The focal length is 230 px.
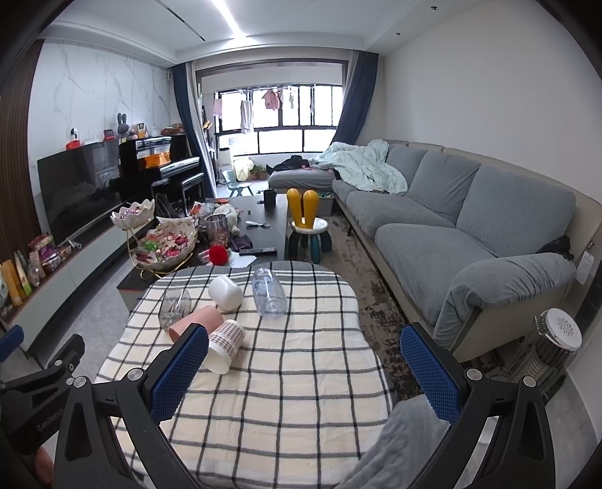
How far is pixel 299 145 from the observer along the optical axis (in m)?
4.469

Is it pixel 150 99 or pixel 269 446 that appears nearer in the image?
pixel 269 446

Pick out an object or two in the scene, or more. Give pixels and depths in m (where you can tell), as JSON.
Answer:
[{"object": "pink cup", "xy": [198, 319]}, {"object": "white cup", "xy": [225, 293], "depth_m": 0.491}, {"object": "clear plastic cup", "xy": [268, 293]}, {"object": "grey sofa", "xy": [470, 225], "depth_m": 1.111}, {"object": "square clear glass", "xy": [175, 304]}, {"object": "checked paper cup", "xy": [224, 346], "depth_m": 0.360}]

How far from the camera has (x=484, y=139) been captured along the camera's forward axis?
1135 mm

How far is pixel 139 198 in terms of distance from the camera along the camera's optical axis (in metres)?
2.017

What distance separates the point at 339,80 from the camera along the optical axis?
3363 millimetres

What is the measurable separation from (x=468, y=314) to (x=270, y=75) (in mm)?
4400

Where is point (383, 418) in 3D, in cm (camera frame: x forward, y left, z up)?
(28.8, -12.5, -25.2)

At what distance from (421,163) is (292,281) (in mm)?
1792

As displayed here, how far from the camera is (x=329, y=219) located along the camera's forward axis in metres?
2.414

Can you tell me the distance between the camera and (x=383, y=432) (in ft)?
0.854

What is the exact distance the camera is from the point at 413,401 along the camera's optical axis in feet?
0.974

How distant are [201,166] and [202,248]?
266.7cm

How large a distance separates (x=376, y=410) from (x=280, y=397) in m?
0.159

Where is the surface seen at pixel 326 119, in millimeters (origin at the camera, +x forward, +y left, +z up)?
(4162, -448, 2879)

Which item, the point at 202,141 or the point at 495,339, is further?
the point at 202,141

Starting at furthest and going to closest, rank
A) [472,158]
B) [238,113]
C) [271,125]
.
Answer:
[271,125] > [238,113] > [472,158]

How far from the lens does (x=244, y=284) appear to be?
60.4 cm
